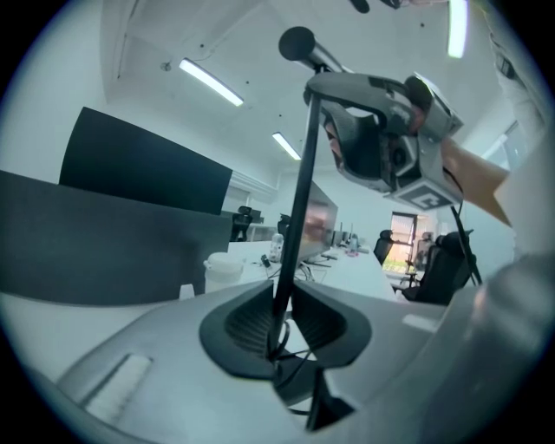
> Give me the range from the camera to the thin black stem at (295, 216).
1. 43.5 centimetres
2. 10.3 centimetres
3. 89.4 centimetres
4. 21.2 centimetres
2. 10.3 centimetres
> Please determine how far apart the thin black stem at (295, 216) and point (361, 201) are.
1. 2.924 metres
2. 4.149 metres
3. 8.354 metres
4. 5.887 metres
2. 4.149 metres
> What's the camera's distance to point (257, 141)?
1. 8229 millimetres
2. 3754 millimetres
2. 3754 millimetres
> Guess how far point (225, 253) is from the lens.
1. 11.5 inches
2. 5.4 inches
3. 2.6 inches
1. 11.5 inches
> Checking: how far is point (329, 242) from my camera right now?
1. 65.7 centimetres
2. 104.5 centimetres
2. 104.5 centimetres
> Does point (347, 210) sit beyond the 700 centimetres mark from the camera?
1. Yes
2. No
2. No
